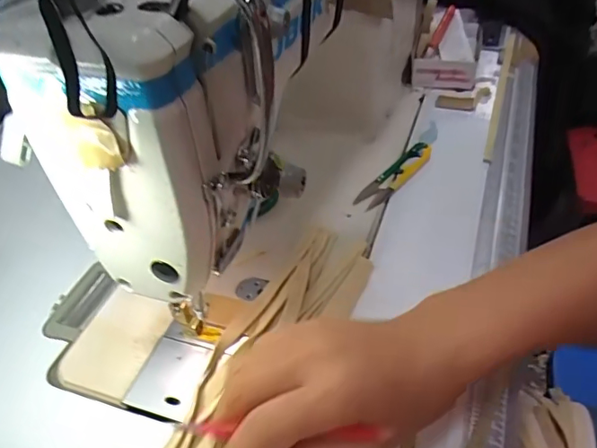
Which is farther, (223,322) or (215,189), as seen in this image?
(223,322)

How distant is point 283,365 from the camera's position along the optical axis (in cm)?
25.3

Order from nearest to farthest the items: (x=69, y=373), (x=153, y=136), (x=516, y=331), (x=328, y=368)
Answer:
(x=153, y=136), (x=328, y=368), (x=516, y=331), (x=69, y=373)

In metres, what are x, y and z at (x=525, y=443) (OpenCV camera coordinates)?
(0.187, 0.181, 0.439)

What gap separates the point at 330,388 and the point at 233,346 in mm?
132

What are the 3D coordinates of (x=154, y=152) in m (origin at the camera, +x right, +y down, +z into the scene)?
(-0.062, -0.031, 0.229)

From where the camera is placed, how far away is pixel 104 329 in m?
0.380

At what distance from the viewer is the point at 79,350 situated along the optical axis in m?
0.366

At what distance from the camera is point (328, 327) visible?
0.272 metres

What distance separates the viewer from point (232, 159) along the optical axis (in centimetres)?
27.3

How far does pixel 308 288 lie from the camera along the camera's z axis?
0.388 metres

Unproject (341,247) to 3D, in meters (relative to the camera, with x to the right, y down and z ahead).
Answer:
(0.033, 0.019, 0.418)

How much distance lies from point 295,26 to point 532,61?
46.3 centimetres

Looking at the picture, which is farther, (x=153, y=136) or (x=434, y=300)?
(x=434, y=300)

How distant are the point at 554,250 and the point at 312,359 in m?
0.176

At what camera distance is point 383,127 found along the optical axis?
568mm

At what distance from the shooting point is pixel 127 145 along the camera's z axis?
0.761 ft

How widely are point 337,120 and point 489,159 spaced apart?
14.6cm

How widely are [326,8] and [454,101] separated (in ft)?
0.951

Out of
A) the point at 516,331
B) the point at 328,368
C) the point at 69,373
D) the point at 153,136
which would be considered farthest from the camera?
the point at 69,373

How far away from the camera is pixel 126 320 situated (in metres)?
0.384

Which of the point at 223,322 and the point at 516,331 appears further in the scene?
the point at 223,322

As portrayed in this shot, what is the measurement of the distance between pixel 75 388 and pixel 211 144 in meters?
0.201
